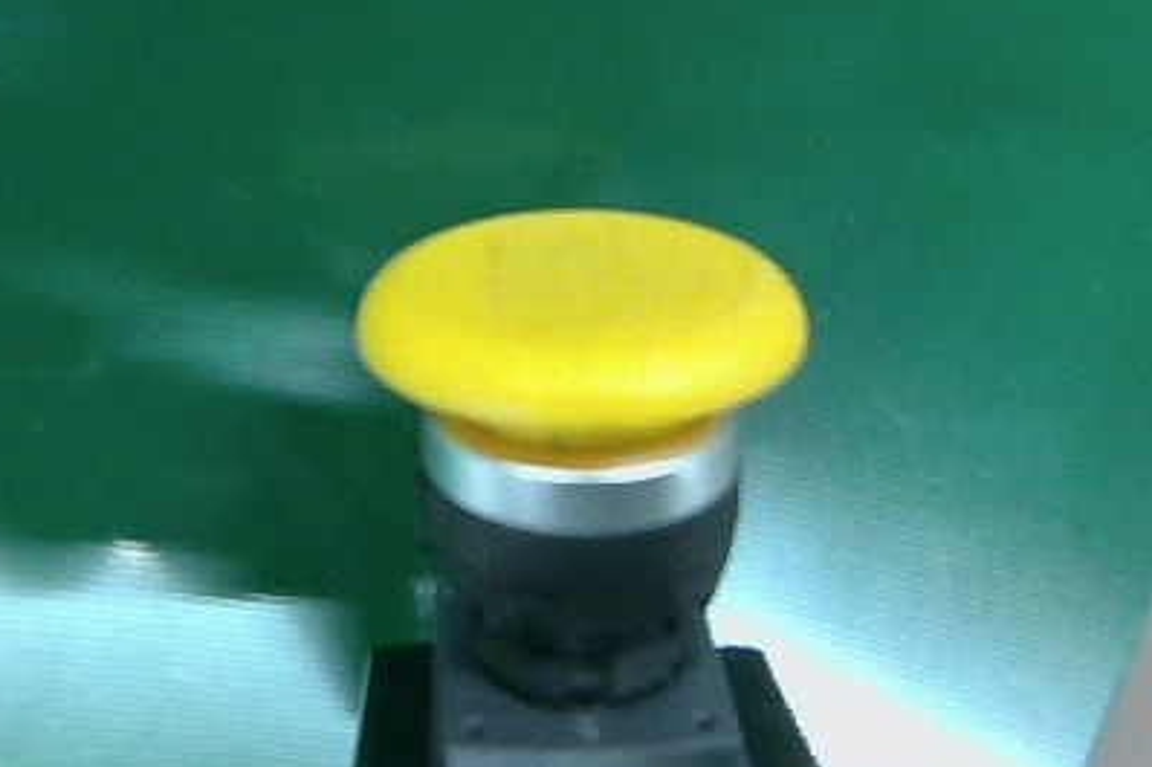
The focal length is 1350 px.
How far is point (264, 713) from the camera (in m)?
0.15
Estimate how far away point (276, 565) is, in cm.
14.8
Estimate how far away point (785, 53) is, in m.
0.14
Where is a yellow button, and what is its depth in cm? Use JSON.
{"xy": [565, 334], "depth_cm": 11.8}
